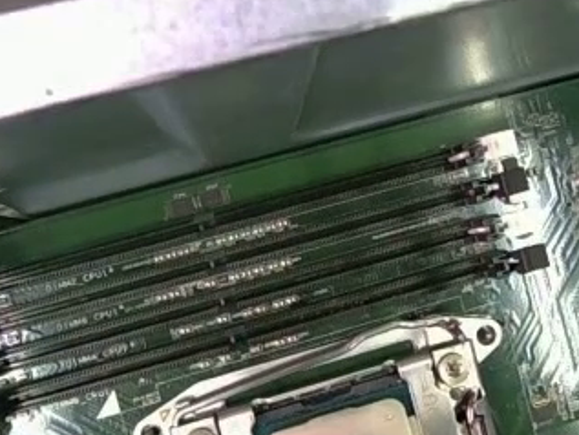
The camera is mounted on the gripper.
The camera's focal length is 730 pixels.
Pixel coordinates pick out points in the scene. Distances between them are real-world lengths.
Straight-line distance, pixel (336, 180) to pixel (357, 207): one centimetre.
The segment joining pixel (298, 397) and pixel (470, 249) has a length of six centimetres.
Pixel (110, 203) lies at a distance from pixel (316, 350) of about seven centimetres.
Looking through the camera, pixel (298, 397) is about nineteen centimetres away.
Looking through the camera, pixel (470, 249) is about twenty centimetres away.
